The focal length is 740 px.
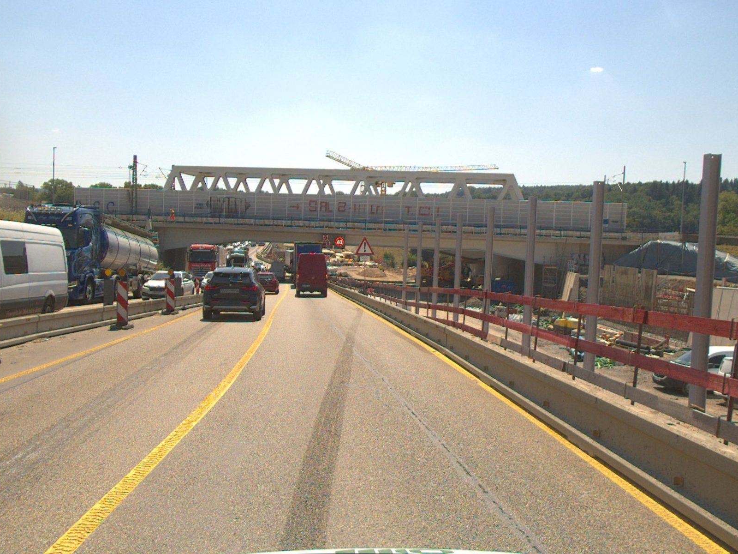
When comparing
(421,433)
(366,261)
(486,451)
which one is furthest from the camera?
(366,261)

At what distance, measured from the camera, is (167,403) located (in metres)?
8.52

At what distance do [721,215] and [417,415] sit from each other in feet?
28.0

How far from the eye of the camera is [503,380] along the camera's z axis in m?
9.96

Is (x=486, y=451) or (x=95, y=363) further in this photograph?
(x=95, y=363)

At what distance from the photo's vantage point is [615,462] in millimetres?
6172

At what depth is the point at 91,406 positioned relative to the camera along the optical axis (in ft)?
27.4

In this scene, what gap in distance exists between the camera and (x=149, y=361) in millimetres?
12432

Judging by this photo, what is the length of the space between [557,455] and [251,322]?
16657mm

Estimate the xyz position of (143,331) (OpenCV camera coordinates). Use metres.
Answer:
(-5.60, 1.28, 18.38)

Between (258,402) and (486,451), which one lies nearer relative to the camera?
(486,451)

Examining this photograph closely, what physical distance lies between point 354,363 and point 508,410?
4.60 metres

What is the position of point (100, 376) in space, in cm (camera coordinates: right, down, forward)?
(-384, 136, 1058)

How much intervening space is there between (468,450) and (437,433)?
0.65m

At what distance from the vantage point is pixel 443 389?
993cm

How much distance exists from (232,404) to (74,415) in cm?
170

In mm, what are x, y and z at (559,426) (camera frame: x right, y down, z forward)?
(1924, 1441, 7581)

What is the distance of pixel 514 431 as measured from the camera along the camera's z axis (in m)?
7.38

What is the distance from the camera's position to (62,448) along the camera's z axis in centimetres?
645

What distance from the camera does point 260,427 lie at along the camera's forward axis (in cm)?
736

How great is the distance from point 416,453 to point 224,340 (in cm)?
1076

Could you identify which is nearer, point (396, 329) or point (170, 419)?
point (170, 419)

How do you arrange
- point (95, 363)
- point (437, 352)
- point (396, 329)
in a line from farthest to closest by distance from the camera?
point (396, 329) → point (437, 352) → point (95, 363)
